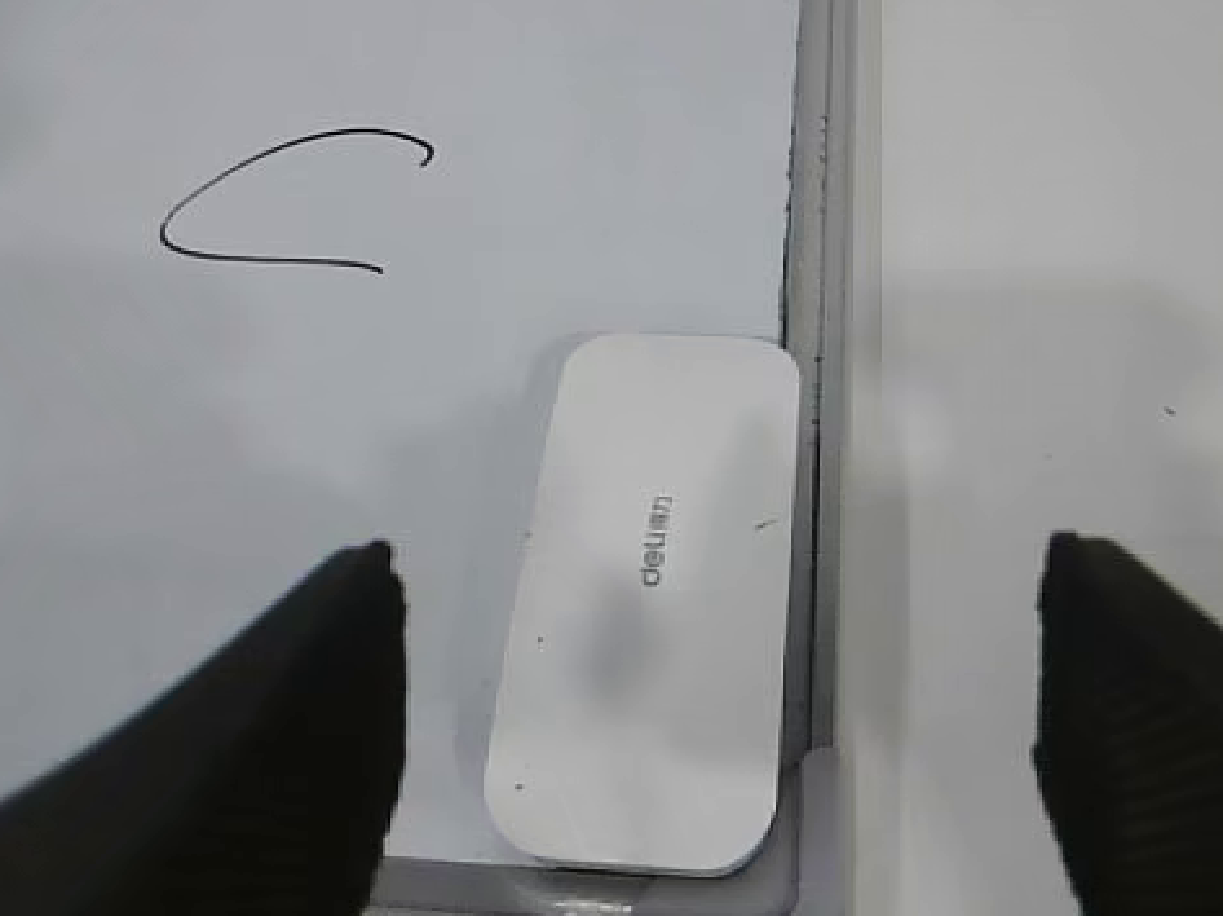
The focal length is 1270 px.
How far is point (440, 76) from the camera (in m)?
0.42
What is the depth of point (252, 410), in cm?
34.9
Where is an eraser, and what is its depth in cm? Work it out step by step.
Pixel: (650, 599)
Endpoints: (514, 587), (787, 614)
Span in pixels = sqrt((787 - 514)**2 + (614 - 587)**2) = 274 px
Real span ~ 6.1 cm
Distance = focal length * real span / span in pixels = 1270 * 6.1 / 274 = 28.3 cm
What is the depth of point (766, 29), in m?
0.44
